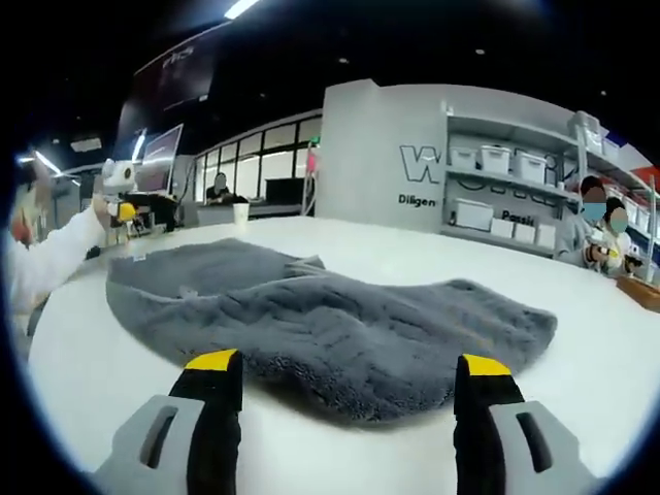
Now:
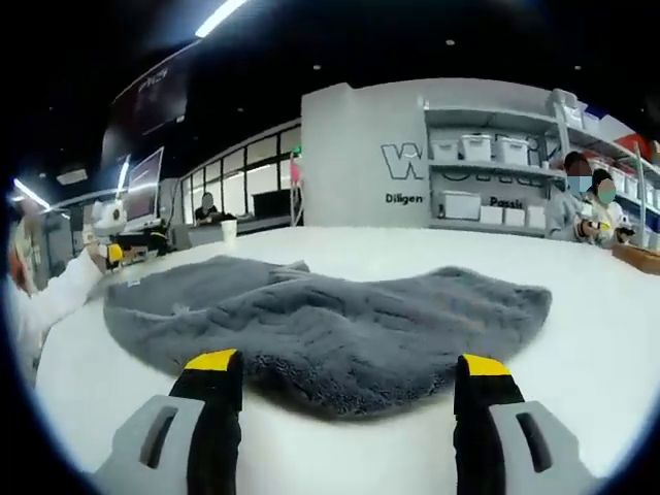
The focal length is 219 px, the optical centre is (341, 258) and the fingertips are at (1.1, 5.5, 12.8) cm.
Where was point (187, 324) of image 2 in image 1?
[194, 309]
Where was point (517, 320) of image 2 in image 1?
[524, 342]
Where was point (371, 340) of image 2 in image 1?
[387, 348]
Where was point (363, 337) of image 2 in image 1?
[379, 345]
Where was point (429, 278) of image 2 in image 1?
[442, 289]
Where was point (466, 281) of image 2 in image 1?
[477, 296]
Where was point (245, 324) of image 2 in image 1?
[259, 318]
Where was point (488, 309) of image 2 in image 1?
[497, 328]
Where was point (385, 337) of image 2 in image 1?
[399, 346]
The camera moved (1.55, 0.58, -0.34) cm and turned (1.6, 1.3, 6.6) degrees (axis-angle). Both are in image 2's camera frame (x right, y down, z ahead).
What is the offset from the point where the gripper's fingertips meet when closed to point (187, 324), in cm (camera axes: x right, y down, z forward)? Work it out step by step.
Same point in image 1: (194, 309)
Lens distortion: too large to triangulate
Depth by eye ≈ 17.1 cm
Right of the camera ≈ -15.5 cm
Down from the camera ≈ 6.6 cm
From the fingertips = (right, down, depth) - fingertips = (-15.5, 6.6, 17.1) - (1.1, 5.5, 12.8) = (-16.6, 1.1, 4.3) cm
Between the fingers? no
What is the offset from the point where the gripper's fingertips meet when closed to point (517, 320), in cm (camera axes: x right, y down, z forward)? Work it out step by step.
Same point in image 1: (524, 342)
Lens distortion: too large to triangulate
Depth by eye ≈ 15.1 cm
Right of the camera ≈ 16.5 cm
Down from the camera ≈ 5.8 cm
From the fingertips = (right, down, depth) - fingertips = (16.5, 5.8, 15.1) - (1.1, 5.5, 12.8) = (15.4, 0.3, 2.3) cm
Between the fingers? no
